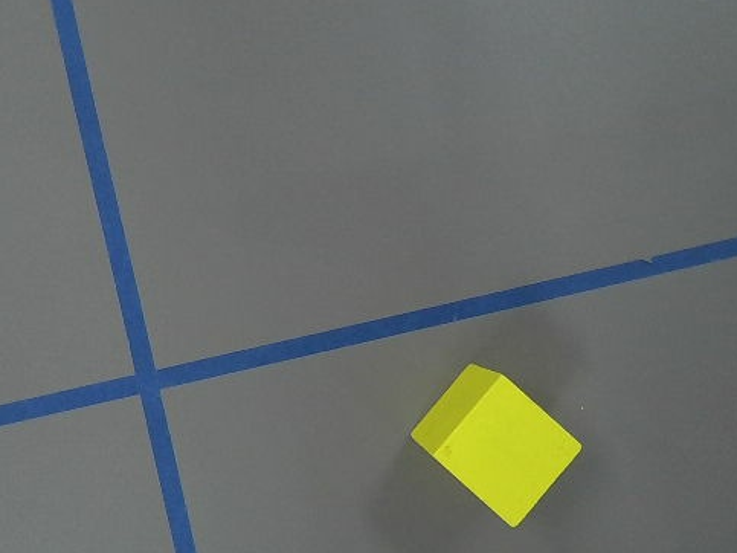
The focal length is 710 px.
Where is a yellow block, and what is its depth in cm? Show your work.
Position in the image: (482, 431)
Endpoints: (444, 394), (549, 488)
Size in the image = √((549 - 444)² + (488 - 394)²) = 141 px
Physical size ≈ 6.5 cm
Depth = focal length × physical size / size in the image = 710 × 6.5 / 141 = 32.7 cm
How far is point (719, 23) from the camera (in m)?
0.374
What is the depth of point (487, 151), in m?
0.365
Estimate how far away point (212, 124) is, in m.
0.353
